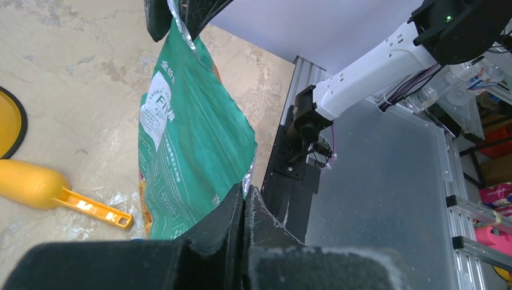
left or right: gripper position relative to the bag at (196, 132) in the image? right
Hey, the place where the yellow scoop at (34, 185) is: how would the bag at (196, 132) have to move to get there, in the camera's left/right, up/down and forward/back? 29.2 cm left; 6.6 cm down; 21.2 cm forward
